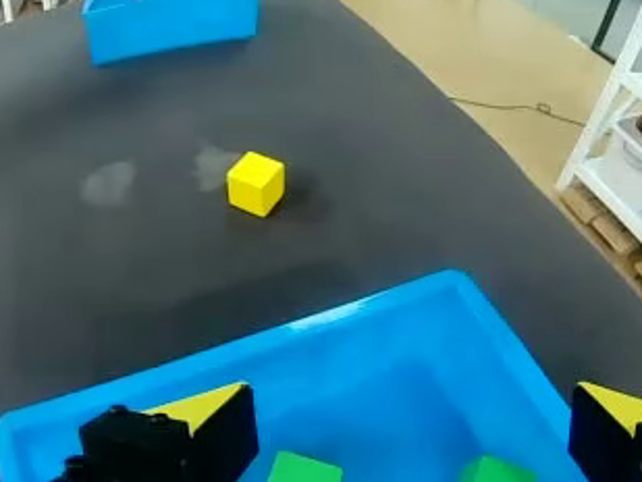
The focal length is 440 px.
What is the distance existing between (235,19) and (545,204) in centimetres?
41.6

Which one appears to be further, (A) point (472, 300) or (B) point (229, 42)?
(B) point (229, 42)

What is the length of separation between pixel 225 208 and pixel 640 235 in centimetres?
112.6

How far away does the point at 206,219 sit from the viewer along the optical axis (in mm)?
314

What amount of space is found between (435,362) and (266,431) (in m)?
0.100

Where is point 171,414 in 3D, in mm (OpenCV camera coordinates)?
(-35, 38, 90)

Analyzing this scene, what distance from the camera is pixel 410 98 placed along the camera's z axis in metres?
0.433

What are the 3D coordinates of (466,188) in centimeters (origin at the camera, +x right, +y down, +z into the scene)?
(11.7, -4.4, 34.3)

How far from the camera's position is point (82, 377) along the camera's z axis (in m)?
0.230

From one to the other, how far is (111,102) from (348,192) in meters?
0.287

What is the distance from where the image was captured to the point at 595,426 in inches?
3.36

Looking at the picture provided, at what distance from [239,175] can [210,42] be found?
0.295 metres

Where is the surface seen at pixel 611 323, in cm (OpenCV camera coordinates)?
(19.9, 5.9, 25.4)

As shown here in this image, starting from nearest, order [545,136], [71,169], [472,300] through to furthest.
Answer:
1. [472,300]
2. [71,169]
3. [545,136]

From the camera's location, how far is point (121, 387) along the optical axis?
15.7 centimetres

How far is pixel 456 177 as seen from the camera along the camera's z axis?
351mm

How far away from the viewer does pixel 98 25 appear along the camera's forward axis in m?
0.435

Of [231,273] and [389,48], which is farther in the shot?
[389,48]

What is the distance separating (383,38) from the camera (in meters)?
0.532

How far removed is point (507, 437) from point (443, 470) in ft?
0.123

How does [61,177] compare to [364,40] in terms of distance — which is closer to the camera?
[61,177]

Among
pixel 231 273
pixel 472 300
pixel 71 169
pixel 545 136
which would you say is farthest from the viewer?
pixel 545 136

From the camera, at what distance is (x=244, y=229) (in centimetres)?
30.8
